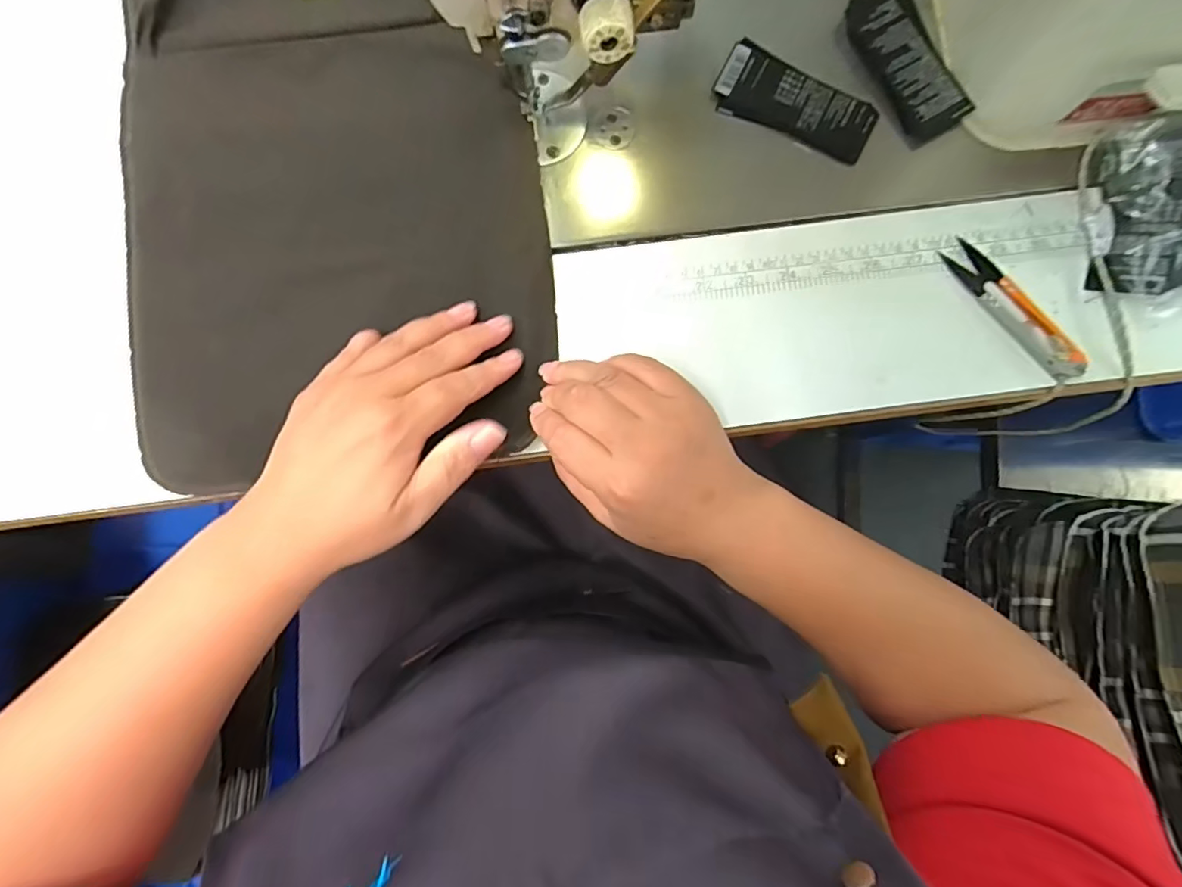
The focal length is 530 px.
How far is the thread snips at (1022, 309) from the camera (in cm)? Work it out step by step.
Edges: (956, 242), (1085, 371)
True size ≈ 10.6 cm
Size in pixels = sqrt((1085 - 956)^2 + (371 - 242)^2) = 182 px
Distance = focal length * true size / size in pixels = 530 * 10.6 / 182 = 30.9 cm
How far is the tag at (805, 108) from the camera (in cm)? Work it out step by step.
Edges: (721, 68), (866, 143)
True size ≈ 10.0 cm
Size in pixels = sqrt((866 - 721)^2 + (143 - 68)^2) = 163 px
Distance = focal length * true size / size in pixels = 530 * 10.0 / 163 = 32.5 cm
